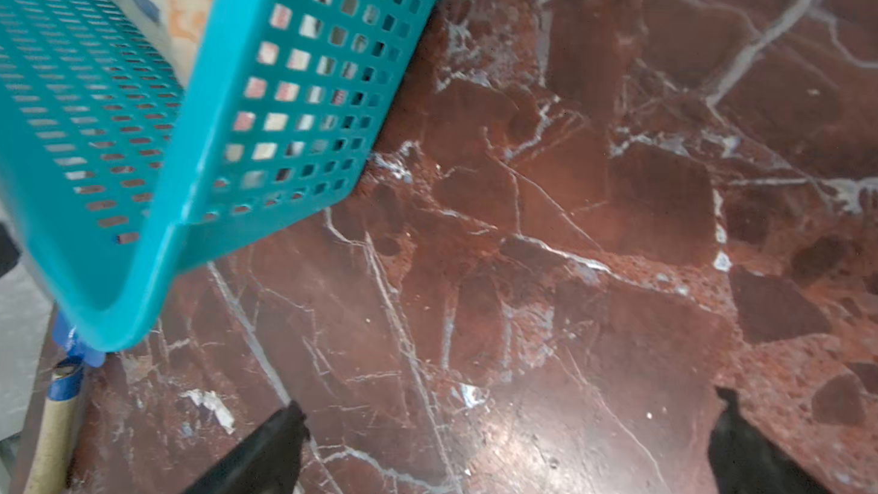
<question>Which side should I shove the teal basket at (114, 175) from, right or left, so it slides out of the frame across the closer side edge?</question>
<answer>right</answer>
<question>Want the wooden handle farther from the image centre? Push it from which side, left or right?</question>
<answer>right</answer>
